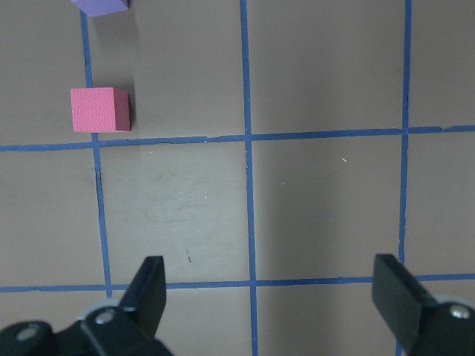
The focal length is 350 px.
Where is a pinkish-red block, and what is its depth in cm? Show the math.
Position in the image: (99, 107)
Edges: (72, 111), (128, 109)
Span in pixels = √((128 − 72)² + (111 − 109)²) = 56 px
Actual span ≈ 7.7 cm
Depth = focal length × actual span ÷ span in pixels = 350 × 7.7 ÷ 56 = 48.1 cm
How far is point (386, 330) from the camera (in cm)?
57.4
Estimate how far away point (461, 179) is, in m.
0.537
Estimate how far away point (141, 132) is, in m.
0.537
